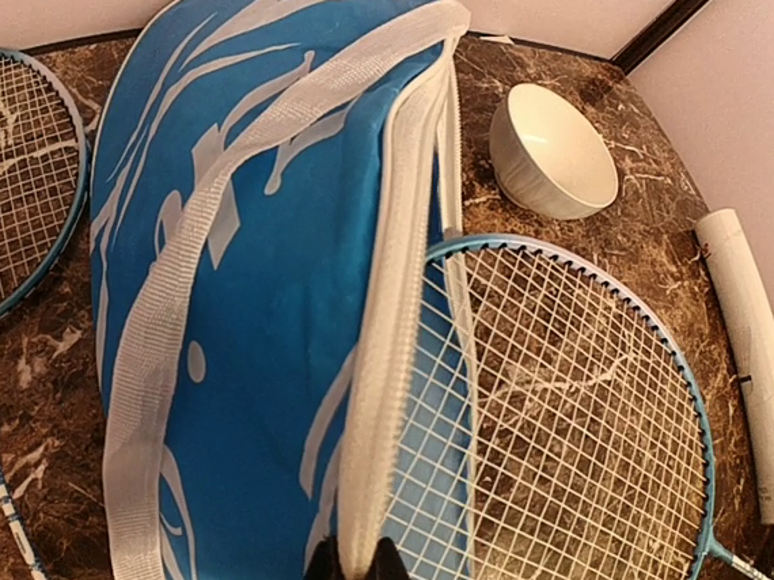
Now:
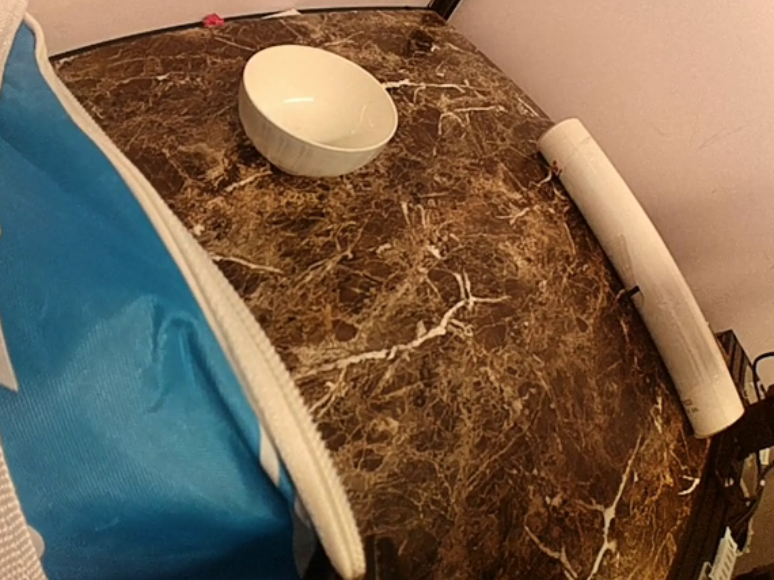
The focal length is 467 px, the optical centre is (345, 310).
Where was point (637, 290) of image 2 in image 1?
[749, 378]
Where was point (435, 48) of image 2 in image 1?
[621, 107]
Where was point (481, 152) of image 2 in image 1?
[652, 221]
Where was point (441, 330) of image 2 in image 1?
[609, 376]
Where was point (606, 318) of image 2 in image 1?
[719, 397]
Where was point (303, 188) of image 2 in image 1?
[523, 219]
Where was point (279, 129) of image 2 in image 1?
[538, 169]
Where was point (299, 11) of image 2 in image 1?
[512, 40]
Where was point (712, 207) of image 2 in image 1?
out of view
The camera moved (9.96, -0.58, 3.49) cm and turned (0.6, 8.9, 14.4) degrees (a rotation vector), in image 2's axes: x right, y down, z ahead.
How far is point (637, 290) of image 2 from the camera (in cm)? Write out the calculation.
Match in image 1: (749, 378)
Lens distortion: too large to triangulate
Depth by eye ~ 43.9 cm
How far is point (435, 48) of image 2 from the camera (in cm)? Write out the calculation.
Match in image 1: (621, 107)
Lens distortion: too large to triangulate
Depth by eye ~ 55.4 cm
